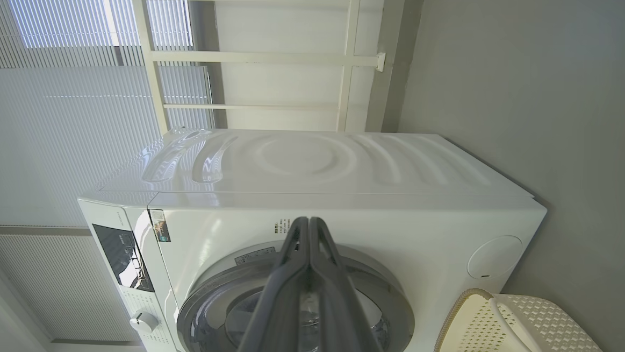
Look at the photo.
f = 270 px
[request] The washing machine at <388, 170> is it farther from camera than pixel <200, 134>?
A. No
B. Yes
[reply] A. No
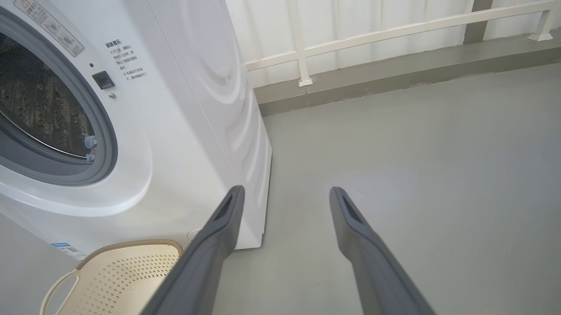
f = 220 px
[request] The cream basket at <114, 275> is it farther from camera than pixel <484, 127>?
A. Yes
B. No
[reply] B. No
